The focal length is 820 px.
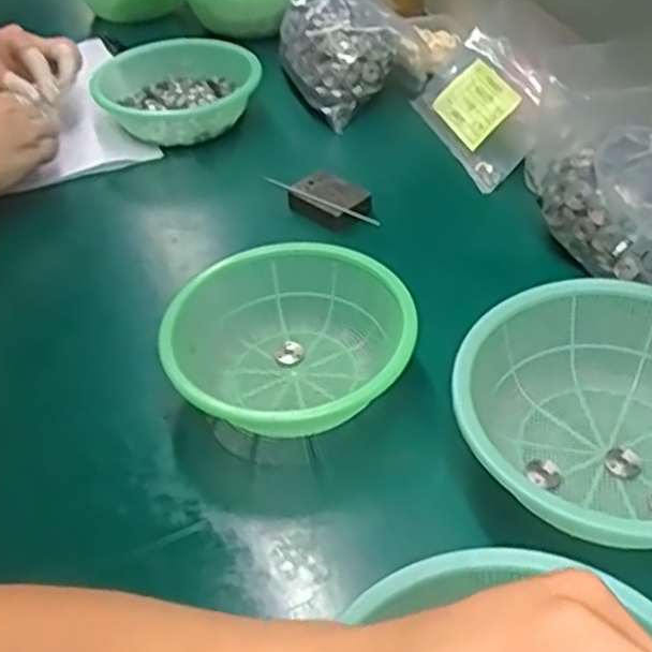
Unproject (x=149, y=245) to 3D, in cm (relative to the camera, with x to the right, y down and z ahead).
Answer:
(-15.1, -7.0, 70.3)

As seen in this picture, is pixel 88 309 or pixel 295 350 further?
pixel 88 309

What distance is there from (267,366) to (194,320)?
60 millimetres

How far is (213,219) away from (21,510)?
0.394 metres

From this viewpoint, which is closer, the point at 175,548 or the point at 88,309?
the point at 175,548

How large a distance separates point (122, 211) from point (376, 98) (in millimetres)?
294

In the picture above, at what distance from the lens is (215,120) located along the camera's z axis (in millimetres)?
810

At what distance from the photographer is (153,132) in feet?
2.625

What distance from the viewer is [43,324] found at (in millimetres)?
647

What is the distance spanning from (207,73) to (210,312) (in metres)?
0.399

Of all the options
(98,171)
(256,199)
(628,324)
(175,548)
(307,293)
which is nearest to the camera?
(175,548)

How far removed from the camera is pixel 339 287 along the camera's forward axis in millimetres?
615

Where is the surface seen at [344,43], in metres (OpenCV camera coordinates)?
(0.019, -0.285, 0.809)

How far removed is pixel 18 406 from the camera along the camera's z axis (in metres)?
0.590

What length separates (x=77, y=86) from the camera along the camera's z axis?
871 millimetres

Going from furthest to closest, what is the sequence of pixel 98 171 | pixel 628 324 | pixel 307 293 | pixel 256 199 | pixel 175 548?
pixel 256 199 > pixel 98 171 > pixel 307 293 > pixel 628 324 > pixel 175 548

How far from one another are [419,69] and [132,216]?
1.123ft

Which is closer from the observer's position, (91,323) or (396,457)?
(396,457)

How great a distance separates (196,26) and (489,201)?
503 mm

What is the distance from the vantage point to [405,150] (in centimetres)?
87.5

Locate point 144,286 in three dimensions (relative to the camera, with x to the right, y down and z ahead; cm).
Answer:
(-14.8, -3.2, 66.7)

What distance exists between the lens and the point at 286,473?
537 millimetres

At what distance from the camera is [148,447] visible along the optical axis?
21.25 inches
